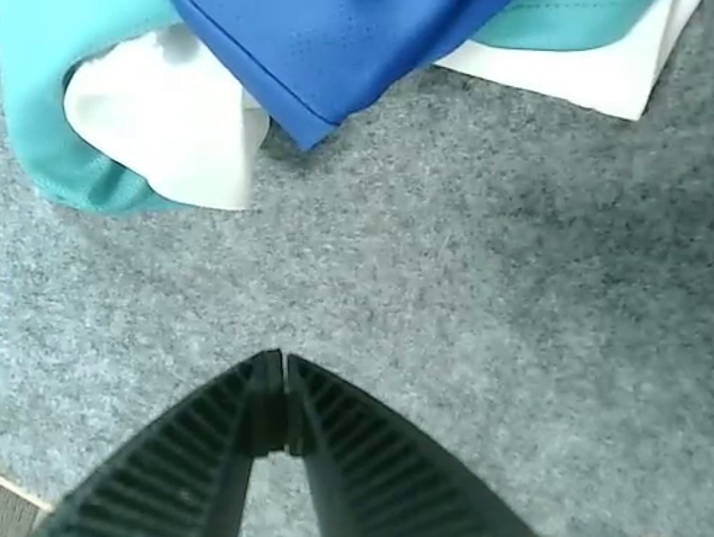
Quick one: the teal shirt seen at 41,51 nearer the lens than the point at 602,226? Return a boolean.
Answer: True
Can you estimate how far the point at 602,226 is from the white shirt seen at 173,125 (mm)?
Answer: Approx. 122 mm.
From this vantage point, how far off is the point at 525,472 (mm)?
Answer: Approx. 204 mm.
depth of the point at 434,22
Use mm.
Answer: Approx. 134 mm.
whether the point at 450,203 is farther from the viewer than the white shirt seen at 173,125
Return a boolean.
Answer: True
